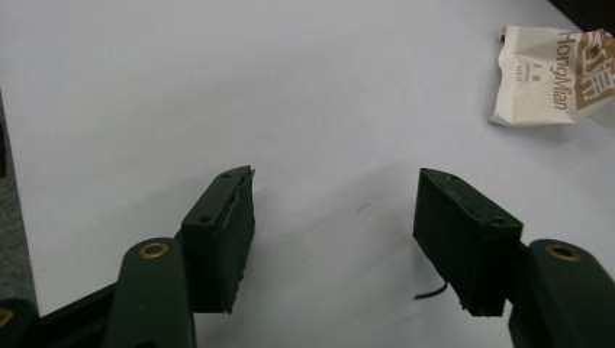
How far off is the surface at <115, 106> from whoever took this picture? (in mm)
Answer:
121 mm.
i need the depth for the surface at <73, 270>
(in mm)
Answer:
98 mm.
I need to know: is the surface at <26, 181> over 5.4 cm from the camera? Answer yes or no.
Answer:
Yes.
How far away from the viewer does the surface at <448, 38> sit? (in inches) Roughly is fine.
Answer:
6 in.
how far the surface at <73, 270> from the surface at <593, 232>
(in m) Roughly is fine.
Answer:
0.18 m.
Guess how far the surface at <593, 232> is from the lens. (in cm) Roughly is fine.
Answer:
11 cm.
